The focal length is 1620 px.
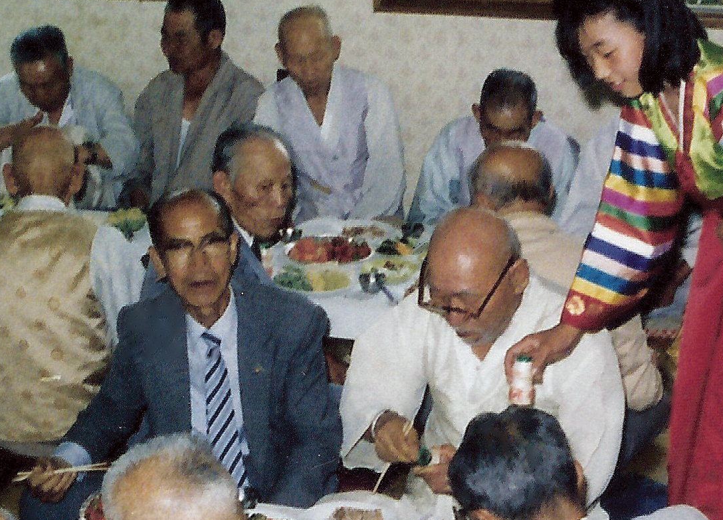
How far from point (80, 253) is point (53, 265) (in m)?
0.09

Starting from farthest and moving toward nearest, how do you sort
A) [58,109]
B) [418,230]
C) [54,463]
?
[58,109], [418,230], [54,463]

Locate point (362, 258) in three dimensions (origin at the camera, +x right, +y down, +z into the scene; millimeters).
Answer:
(4, -6, 5645)

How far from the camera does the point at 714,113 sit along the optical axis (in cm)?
393

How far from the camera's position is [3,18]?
8702mm

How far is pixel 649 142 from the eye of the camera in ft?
13.5

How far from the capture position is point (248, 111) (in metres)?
7.36

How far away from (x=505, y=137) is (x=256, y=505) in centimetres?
296

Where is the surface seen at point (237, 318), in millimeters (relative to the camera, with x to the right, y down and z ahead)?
(-325, 154, 4266)

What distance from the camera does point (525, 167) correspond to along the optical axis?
5.10 meters

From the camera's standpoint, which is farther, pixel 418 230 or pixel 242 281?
pixel 418 230

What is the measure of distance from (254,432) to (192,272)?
0.47 metres

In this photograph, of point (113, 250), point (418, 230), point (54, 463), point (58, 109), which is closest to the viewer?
point (54, 463)

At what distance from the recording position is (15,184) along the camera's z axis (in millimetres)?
5334

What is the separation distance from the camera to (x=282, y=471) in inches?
171

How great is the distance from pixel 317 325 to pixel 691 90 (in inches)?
45.3

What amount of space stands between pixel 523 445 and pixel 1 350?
2509 millimetres

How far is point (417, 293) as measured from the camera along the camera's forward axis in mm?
4329

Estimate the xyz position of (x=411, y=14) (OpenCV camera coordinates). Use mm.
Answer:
(242, -1179, 7842)

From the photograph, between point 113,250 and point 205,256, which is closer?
point 205,256

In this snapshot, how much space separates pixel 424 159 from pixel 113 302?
104 inches

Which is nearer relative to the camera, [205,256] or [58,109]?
[205,256]

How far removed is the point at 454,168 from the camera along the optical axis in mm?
6898
